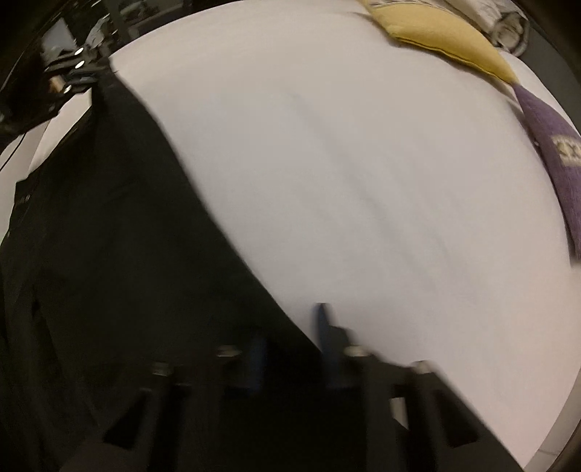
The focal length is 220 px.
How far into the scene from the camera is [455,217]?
0.447ft

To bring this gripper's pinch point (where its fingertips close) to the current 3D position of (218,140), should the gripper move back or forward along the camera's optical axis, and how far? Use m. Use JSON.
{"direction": "forward", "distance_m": 0.032}

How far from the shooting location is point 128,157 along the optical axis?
145mm

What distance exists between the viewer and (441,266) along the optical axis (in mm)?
127

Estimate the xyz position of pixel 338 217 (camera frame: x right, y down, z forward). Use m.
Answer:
(0.031, -0.022, 0.139)

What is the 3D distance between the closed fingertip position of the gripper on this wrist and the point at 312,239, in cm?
4.6

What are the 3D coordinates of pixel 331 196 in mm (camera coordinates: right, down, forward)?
(28, -36, 143)

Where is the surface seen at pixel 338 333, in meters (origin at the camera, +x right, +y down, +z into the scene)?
(0.022, 0.037, 0.095)

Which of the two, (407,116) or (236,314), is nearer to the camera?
(236,314)

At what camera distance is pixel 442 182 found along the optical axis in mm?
145

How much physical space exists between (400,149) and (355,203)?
72 mm

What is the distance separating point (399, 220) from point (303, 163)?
0.078m

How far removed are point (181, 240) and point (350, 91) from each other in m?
0.209

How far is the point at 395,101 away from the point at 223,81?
19.0 cm

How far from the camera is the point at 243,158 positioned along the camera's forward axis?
15.4 cm

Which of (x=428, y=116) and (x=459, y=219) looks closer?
(x=459, y=219)

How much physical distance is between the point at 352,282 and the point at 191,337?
10.2cm

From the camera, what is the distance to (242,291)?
0.125 metres

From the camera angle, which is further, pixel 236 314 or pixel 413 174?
pixel 413 174

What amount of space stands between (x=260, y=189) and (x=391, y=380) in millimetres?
133

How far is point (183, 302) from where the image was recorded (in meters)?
0.125

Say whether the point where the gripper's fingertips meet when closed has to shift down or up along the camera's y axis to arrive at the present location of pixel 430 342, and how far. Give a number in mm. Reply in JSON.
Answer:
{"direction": "down", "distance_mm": 22}

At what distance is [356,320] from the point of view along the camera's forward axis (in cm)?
12.1

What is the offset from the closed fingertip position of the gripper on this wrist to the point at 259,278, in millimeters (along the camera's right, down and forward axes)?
(-19, -21, 1)

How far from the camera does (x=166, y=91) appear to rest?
197 mm
